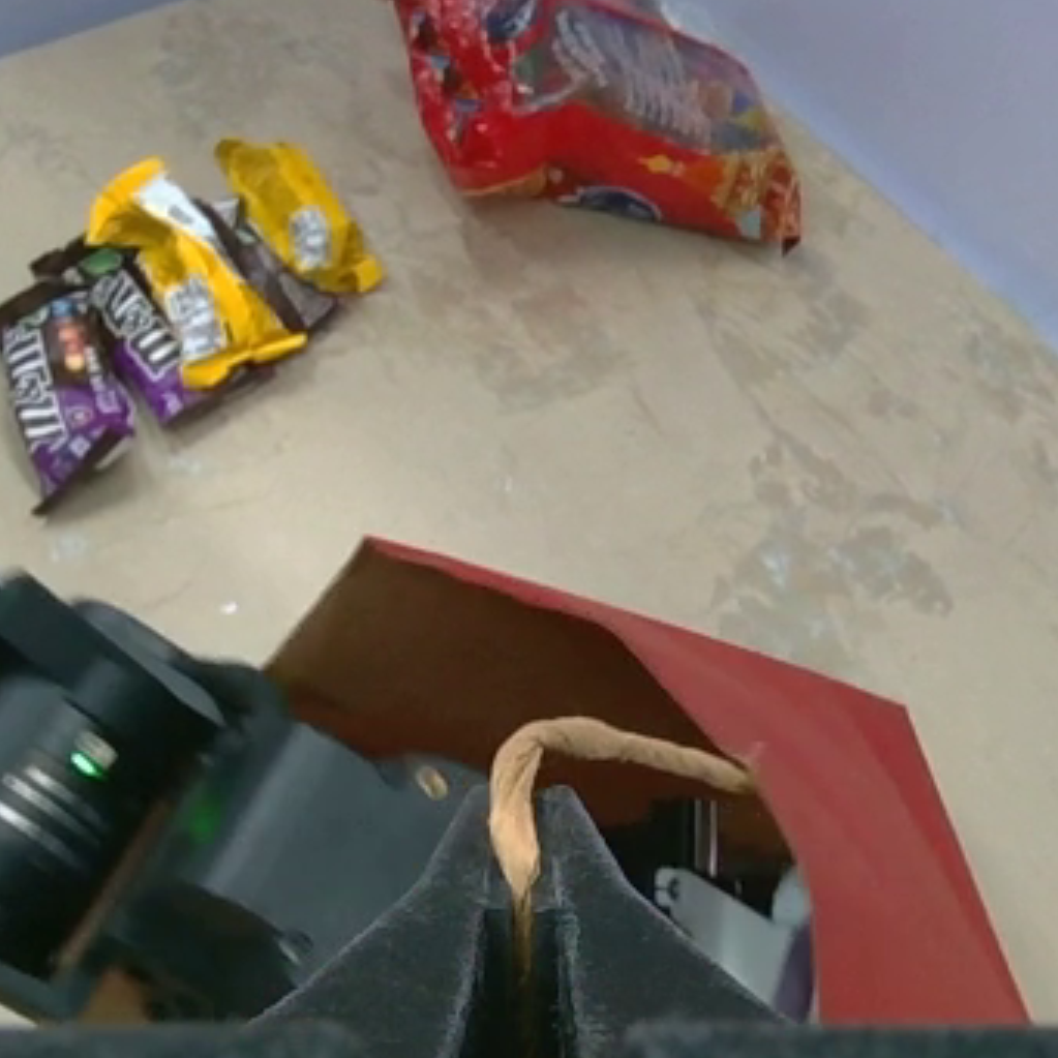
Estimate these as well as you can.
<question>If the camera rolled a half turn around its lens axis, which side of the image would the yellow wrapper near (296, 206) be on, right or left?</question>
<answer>right</answer>
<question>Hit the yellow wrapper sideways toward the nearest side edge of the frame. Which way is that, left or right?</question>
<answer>left</answer>
